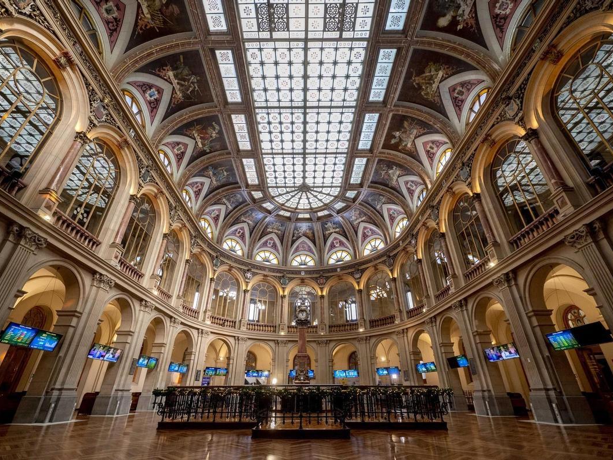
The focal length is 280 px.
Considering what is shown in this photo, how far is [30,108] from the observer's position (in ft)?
29.0

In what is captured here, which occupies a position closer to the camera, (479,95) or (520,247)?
(520,247)

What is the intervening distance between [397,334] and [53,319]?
20.7 m

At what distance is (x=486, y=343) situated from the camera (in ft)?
43.5

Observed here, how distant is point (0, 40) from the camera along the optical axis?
25.9ft

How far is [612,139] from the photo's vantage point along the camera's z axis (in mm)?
8486

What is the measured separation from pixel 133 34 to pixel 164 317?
1420cm

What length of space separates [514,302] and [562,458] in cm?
736

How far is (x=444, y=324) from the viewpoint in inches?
650

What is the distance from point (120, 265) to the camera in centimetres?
1231

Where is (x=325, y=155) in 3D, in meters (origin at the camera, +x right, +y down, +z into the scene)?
(1.32, -5.46, 20.78)

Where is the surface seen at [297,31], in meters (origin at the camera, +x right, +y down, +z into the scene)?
(-0.46, -9.42, 13.46)

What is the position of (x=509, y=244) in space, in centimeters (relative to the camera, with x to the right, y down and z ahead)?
(810, 57, 1157)

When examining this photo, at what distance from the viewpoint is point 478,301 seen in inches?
528

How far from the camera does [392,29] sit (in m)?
13.2

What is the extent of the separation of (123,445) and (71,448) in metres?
0.89

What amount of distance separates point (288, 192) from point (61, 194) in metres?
16.2

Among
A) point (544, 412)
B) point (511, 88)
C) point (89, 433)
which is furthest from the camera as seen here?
point (511, 88)

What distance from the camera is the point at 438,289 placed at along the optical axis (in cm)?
1756

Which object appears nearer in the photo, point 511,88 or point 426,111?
point 511,88

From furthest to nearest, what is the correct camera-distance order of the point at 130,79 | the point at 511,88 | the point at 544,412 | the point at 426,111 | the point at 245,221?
the point at 245,221, the point at 426,111, the point at 130,79, the point at 511,88, the point at 544,412

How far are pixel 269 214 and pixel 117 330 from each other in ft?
50.4
